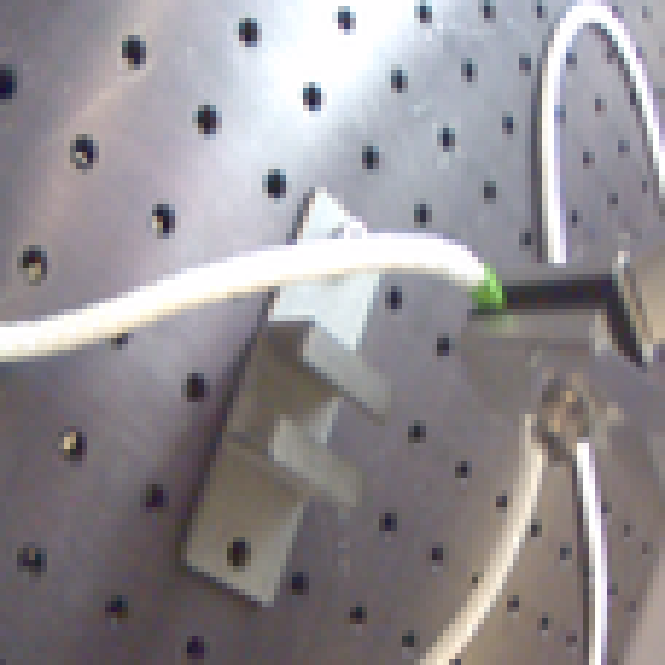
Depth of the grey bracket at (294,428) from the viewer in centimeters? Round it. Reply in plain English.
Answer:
The range from the camera to the grey bracket at (294,428) is 14 centimetres.
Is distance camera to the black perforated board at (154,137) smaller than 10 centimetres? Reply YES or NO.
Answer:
NO.
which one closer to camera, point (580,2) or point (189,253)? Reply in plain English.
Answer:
Of point (580,2) and point (189,253), the one in front from the camera's view is point (189,253).
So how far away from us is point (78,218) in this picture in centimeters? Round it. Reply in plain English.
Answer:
The distance between the lens and point (78,218) is 14 centimetres.
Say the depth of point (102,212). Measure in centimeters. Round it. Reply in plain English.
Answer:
The distance between the lens and point (102,212) is 15 centimetres.
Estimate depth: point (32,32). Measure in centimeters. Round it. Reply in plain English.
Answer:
The camera sees point (32,32) at a depth of 13 centimetres.
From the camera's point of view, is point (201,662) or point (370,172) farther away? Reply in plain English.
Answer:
Seen from the camera, of point (370,172) and point (201,662) the further one is point (370,172).
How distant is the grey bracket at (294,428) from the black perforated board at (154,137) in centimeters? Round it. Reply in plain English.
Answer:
A straight line from the black perforated board at (154,137) to the grey bracket at (294,428) would be 7 centimetres long.
